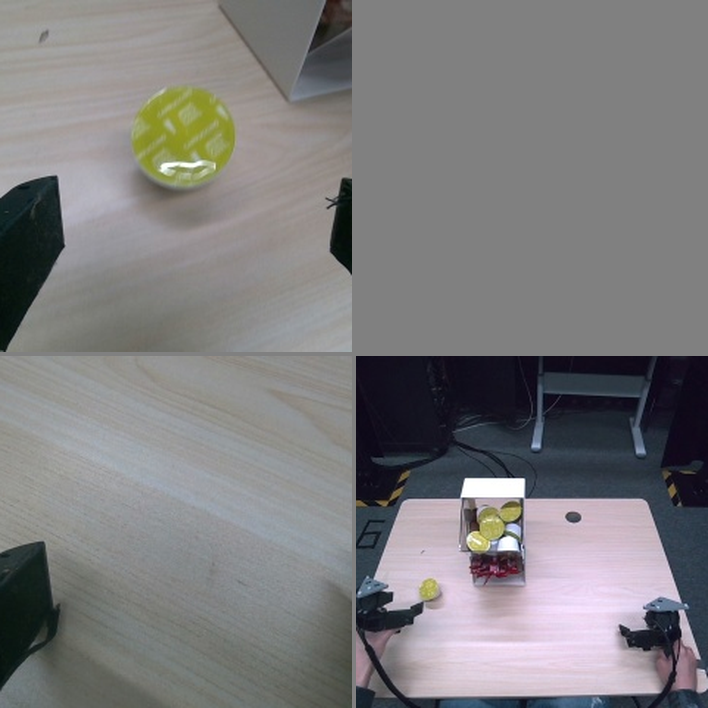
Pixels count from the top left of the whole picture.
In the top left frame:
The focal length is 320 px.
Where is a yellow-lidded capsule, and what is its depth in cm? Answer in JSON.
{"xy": [185, 135], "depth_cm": 15.7}
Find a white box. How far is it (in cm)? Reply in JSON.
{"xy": [299, 44], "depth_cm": 20.9}
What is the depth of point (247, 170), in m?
0.20
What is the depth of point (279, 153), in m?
0.21
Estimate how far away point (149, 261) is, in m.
0.16
